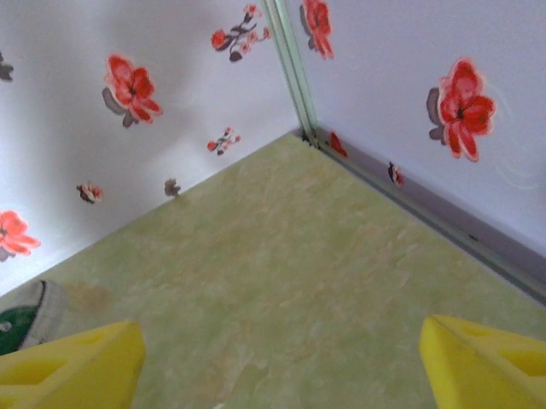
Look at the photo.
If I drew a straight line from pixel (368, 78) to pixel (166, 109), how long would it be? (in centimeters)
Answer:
About 35.0 centimeters.
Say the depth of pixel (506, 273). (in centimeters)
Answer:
About 37.2 centimeters.
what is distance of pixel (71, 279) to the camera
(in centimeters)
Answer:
About 59.4 centimeters.
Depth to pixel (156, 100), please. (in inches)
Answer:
About 22.8 inches.
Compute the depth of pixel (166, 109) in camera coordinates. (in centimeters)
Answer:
About 59.6 centimeters.
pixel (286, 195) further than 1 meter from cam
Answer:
No.
